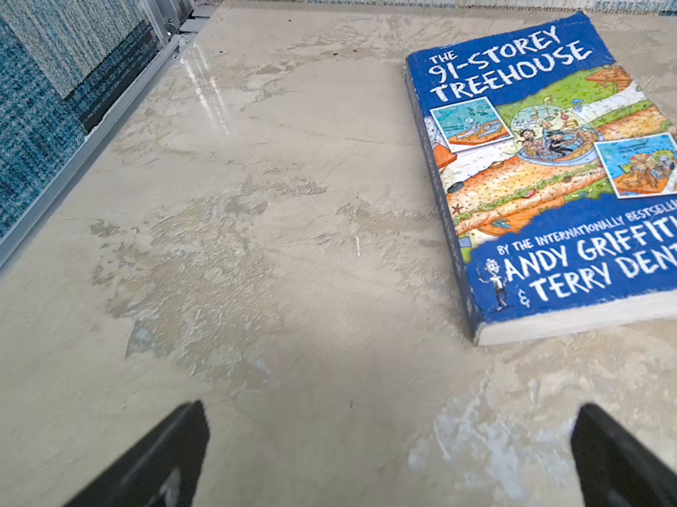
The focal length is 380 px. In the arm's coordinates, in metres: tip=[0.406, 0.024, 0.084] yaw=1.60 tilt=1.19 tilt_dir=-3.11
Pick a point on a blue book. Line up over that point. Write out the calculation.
Blue book: at (572, 174)
Spot straight below the gripper: (387, 477)
Offset right in the picture ≈ 0.097 m
Offset up in the picture ≈ 0.118 m
Picture right, in the arm's axes = (cos(yaw), sin(yaw)) = (cos(1.60), sin(1.60)) = (-0.029, 1.000)
Picture up, in the arm's axes = (-sin(yaw), cos(yaw)) = (-1.000, -0.029)
Move = offset right * picture right + offset up * picture up = 0.097 * (-0.029, 1.000) + 0.118 * (-1.000, -0.029) = (-0.121, 0.094) m
New position = tip + move = (0.406, 0.024) + (-0.121, 0.094) = (0.285, 0.118) m
Length of the move = sqrt((-0.121)^2 + 0.094^2) = 0.153 m
Already lined up (within 0.02 m)? 0.153 >= 0.02, so no
